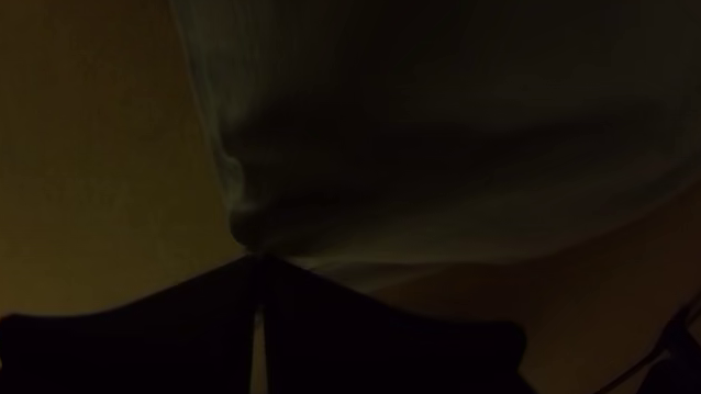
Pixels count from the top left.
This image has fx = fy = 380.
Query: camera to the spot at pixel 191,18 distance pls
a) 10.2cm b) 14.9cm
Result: a
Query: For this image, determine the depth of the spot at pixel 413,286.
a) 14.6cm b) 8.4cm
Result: a
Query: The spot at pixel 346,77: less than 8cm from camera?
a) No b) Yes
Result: a
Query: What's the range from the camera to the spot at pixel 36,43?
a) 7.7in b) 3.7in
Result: b
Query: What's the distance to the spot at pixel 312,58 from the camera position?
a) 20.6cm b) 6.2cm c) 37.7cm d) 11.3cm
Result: d
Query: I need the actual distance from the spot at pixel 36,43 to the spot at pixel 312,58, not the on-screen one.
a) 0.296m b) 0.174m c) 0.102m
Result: c
